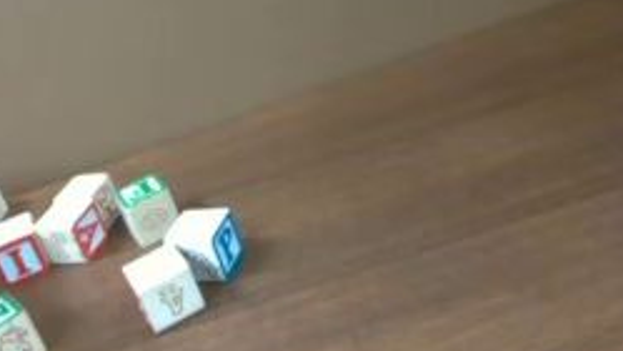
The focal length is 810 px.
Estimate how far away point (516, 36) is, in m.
0.630
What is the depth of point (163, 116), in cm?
64.0
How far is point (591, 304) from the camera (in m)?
0.359
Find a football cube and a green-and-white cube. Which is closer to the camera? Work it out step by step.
Football cube: pixel (158, 274), depth ≈ 42.8 cm
Green-and-white cube: pixel (148, 206), depth ≈ 50.4 cm
Compare the depths: 42.8 < 50.4
Answer: football cube
